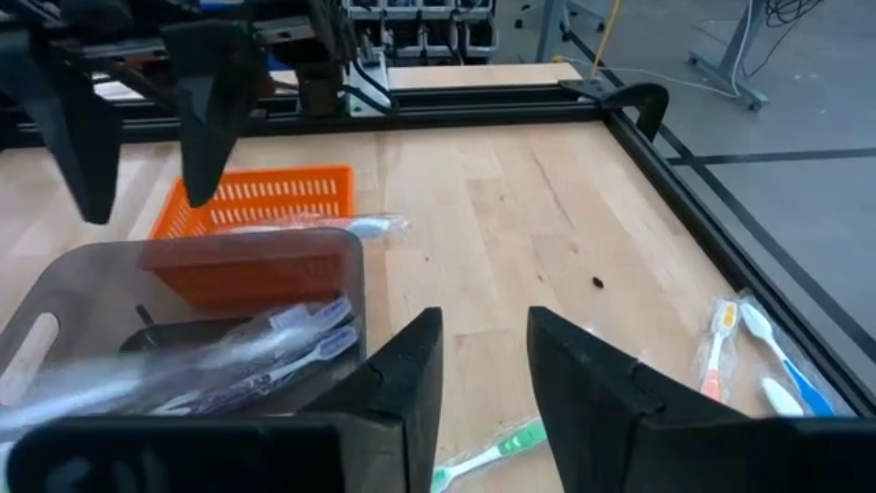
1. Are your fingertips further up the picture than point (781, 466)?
yes
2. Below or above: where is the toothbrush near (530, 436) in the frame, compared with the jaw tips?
below
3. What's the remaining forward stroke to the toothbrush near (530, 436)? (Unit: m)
0.124 meters
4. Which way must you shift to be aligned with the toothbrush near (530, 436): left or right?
right
